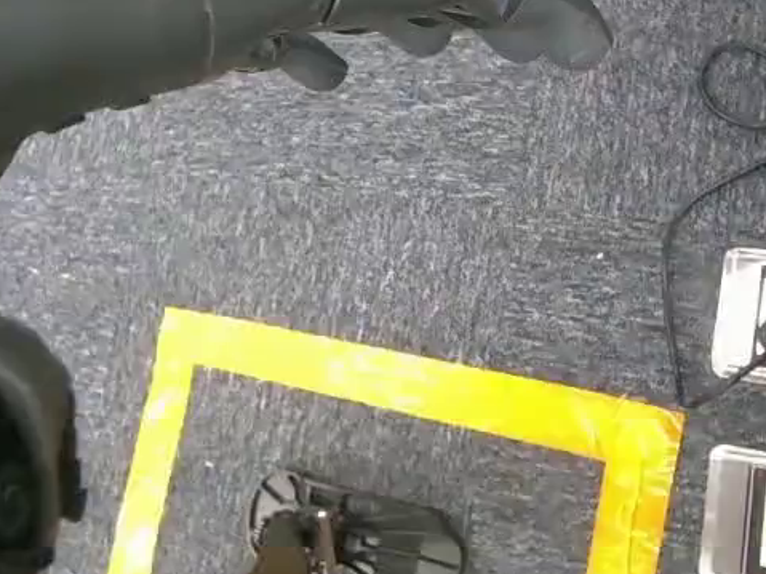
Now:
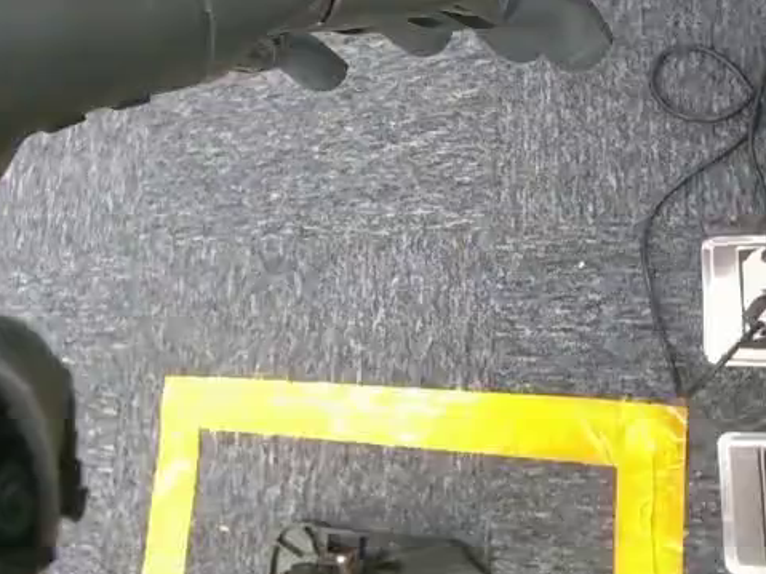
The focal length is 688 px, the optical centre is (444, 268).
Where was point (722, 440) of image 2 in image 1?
[714, 451]
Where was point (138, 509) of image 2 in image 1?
[126, 432]
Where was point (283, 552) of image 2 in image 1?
[265, 496]
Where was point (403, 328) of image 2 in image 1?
[411, 293]
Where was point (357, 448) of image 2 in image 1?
[350, 406]
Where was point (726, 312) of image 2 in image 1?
[740, 325]
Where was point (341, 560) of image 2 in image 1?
[322, 514]
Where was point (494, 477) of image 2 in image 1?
[483, 454]
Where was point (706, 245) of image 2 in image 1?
[729, 254]
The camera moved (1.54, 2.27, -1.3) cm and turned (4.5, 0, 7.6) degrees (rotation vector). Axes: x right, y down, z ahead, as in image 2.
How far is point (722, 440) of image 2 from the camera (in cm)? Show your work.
Match in image 1: (714, 451)
Lens distortion: small
Without the rotation = (714, 451) rotated by (-4.5, 0, -7.6) degrees = (746, 471)
Disparity in y = 471 - 440 = 31 px
Pixels from centre = 471 - 268 = 203 px
Depth = (focal length × move down - pixels from centre × move ahead) / disparity = (688 × 2.27 - 203 × (-1.3)) / 31 = (1561.76 - (-263.9)) / 31 = 1825.66 / 31 = 58.9 cm
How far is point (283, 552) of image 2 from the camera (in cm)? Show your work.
Match in image 1: (265, 496)
Lens distortion: small
Without the rotation = (265, 496) rotated by (-4.5, 0, -7.6) degrees = (296, 580)
Disparity in y = 580 - 552 = 28 px
Pixels from centre = 580 - 268 = 312 px
Depth = (focal length × move down - pixels from centre × move ahead) / disparity = (688 × 2.27 - 312 × (-1.3)) / 28 = (1561.76 - (-405.6)) / 28 = 1967.36 / 28 = 70.3 cm
